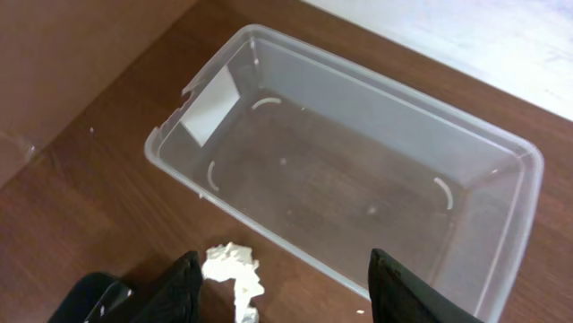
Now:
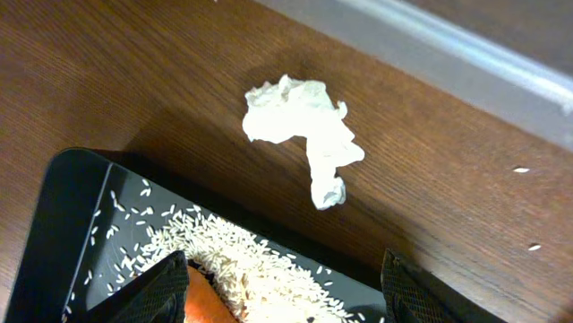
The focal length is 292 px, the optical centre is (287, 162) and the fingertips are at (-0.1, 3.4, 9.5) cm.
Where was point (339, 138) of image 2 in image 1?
[252, 280]
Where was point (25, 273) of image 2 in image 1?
out of view
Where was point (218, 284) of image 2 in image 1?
out of view
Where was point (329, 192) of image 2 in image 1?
[247, 317]
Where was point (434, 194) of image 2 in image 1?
out of view
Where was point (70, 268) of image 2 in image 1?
out of view
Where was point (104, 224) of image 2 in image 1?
out of view
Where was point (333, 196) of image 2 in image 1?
[249, 320]
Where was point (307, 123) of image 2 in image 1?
[236, 270]
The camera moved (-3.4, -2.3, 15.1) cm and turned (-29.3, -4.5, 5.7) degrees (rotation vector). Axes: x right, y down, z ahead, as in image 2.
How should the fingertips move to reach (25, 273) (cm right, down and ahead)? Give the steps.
Match in image 1: out of view, so can't triangulate
Depth ≈ 18.5 cm
Right of the camera ≈ -16.8 cm
Down from the camera ≈ 7.1 cm
Offset = (right, down, depth) - fingertips = (-16.8, 7.1, 18.5) - (-0.1, 3.4, 9.5) = (-16.7, 3.7, 9.0) cm
Would the fingertips close on that exact spot? no
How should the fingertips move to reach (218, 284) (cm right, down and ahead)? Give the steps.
Match in image 1: out of view, so can't triangulate
Depth ≈ 20.3 cm
Right of the camera = (x - centre x) × depth / focal length = (218 - 287) × 20.3 / 292 = -4.8 cm
Down from the camera = (y - centre y) × depth / focal length = (284 - 162) × 20.3 / 292 = 8.5 cm
Offset = (right, down, depth) - fingertips = (-4.8, 8.5, 20.3) - (-0.1, 3.4, 9.5) = (-4.7, 5.1, 10.8) cm
Would the fingertips close on that exact spot? no
